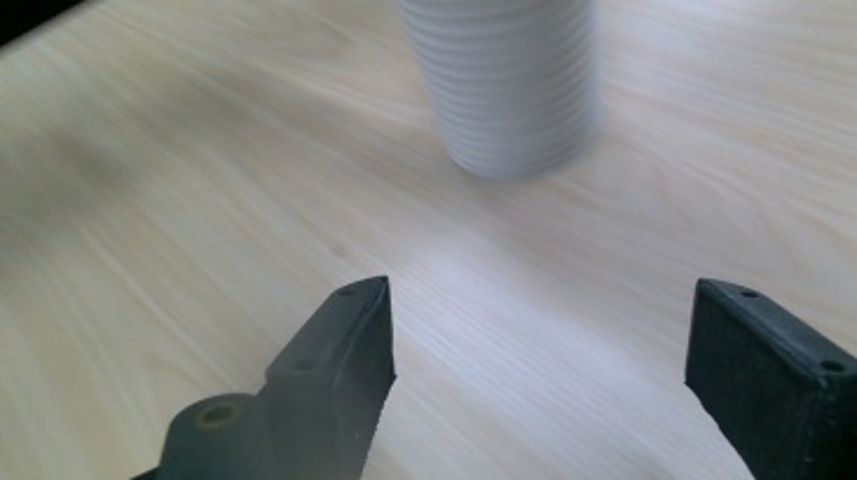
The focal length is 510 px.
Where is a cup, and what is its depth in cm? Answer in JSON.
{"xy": [509, 52], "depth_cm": 16.8}
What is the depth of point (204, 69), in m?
0.320
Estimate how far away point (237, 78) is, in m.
0.306
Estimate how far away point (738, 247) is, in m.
0.176
